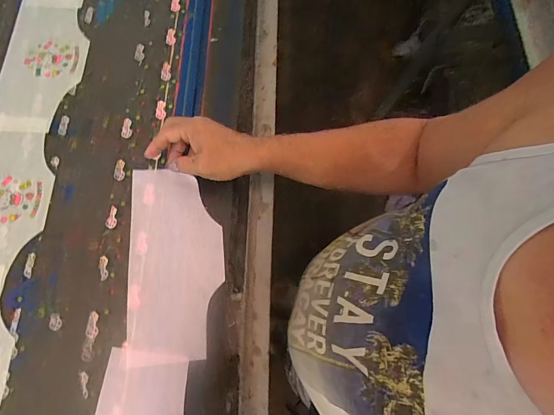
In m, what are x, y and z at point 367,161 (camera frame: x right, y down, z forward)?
(0.120, -0.062, 0.472)

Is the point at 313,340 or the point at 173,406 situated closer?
the point at 313,340

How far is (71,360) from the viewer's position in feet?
1.454

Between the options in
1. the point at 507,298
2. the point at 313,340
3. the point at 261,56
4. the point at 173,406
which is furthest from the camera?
the point at 261,56

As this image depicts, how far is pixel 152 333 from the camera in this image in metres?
0.464

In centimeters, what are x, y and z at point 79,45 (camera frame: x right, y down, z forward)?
(-35.1, -28.8, 59.5)

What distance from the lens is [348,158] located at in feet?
1.551

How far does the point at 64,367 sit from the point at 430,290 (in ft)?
1.491

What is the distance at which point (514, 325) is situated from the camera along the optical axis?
0.223 meters

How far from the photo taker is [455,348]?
0.826 ft

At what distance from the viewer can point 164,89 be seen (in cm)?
58.2

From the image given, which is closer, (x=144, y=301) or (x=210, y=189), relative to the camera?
(x=144, y=301)

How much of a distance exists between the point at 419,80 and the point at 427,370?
1771mm

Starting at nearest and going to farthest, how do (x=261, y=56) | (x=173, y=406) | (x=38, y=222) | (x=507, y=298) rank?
(x=507, y=298) < (x=173, y=406) < (x=38, y=222) < (x=261, y=56)

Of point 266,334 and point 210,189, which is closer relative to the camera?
point 266,334

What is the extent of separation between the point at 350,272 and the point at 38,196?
46.8 cm

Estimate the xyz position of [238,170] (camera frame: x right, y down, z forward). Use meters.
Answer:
(-0.053, -0.049, 0.462)

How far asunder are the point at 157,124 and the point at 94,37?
21.4 cm

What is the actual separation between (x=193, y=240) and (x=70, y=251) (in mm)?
177

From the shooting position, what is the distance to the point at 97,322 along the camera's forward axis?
45.9cm

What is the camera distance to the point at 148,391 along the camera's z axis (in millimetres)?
443

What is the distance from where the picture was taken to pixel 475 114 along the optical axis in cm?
36.0

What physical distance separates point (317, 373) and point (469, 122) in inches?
12.11
